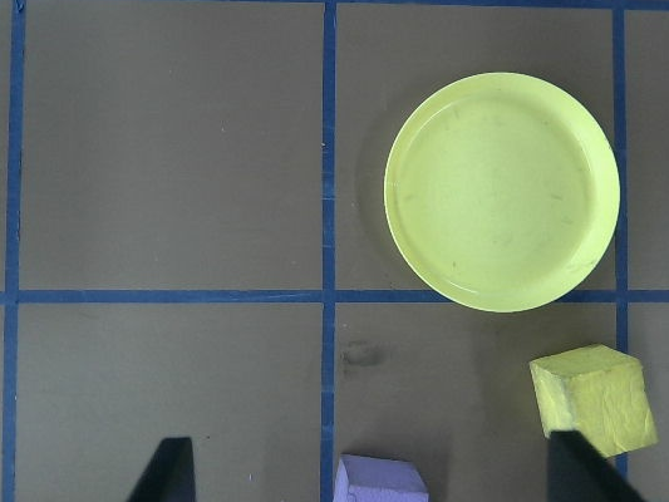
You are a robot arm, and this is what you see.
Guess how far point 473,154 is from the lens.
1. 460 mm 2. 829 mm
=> 1
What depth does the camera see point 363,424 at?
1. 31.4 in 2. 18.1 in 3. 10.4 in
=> 2
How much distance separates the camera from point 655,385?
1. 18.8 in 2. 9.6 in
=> 1
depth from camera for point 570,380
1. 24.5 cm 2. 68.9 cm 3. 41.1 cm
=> 3
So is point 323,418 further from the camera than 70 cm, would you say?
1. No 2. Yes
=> 1
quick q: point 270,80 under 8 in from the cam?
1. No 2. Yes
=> 1
